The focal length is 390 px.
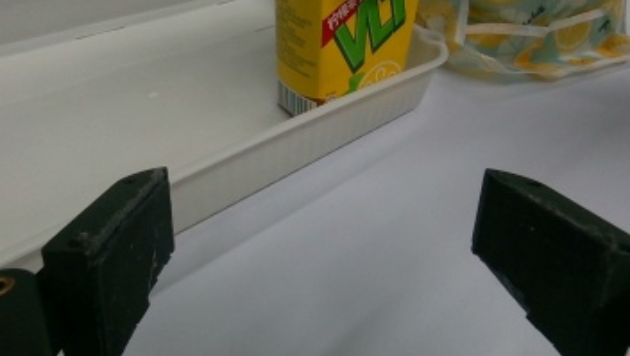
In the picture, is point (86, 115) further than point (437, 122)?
No

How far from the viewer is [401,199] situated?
208 mm

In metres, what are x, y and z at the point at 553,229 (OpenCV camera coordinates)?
(0.045, 0.010, 0.077)

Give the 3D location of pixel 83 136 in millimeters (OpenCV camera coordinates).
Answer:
(-128, -23, 204)

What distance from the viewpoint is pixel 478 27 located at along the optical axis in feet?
0.93

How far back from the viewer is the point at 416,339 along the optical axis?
6.33 inches

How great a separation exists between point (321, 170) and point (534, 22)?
0.21 metres

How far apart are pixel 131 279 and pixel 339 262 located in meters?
0.12

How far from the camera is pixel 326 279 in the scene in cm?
17.2

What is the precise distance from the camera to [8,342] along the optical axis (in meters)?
0.05

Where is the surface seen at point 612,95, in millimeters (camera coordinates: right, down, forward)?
(223, -62, 302)

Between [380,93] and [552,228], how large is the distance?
0.15 metres

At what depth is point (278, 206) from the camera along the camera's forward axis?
0.638ft

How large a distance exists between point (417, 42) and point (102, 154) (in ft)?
0.66

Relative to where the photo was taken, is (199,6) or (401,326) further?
(199,6)

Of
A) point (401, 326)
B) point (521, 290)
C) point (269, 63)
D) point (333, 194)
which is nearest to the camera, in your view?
point (521, 290)

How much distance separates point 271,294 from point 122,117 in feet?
0.45

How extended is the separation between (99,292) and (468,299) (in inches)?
6.12

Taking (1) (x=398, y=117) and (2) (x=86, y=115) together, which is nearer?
(2) (x=86, y=115)

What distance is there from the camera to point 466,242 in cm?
19.6

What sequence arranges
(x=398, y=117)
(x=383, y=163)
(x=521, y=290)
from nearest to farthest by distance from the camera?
(x=521, y=290) → (x=383, y=163) → (x=398, y=117)

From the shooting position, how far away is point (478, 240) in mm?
97

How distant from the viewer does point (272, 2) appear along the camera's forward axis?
12.97 inches
